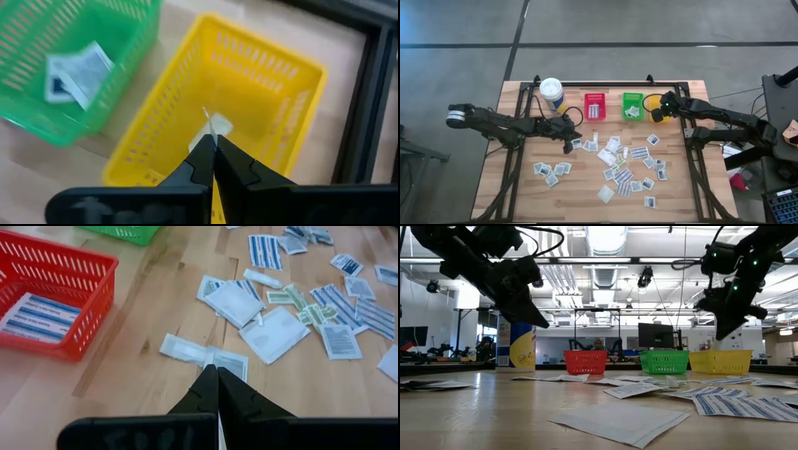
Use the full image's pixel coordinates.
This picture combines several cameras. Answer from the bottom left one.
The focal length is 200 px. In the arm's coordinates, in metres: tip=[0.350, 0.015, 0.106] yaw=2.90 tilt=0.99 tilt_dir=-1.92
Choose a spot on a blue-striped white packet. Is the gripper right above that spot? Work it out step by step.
Blue-striped white packet: pixel (39, 319)
Where the gripper would land: (195, 421)
Error right in the picture ≈ -0.173 m
Error up in the picture ≈ 0.095 m
Picture right, in the arm's axes = (cos(yaw), sin(yaw)) = (cos(2.90), sin(2.90)) = (-0.971, 0.239)
Picture up, in the arm's axes = (-sin(yaw), cos(yaw)) = (-0.239, -0.971)
Move = error right × picture right + error up × picture up = -0.173 × (-0.971, 0.239) + 0.095 × (-0.239, -0.971) = (0.145, -0.134) m
New position = tip + move = (0.350, 0.015) + (0.145, -0.134) = (0.495, -0.119) m
Length of the move = √(0.145² + (-0.134)²) = 0.197 m
Lined up (within 0.02 m)? 0.197 ≥ 0.02, so no
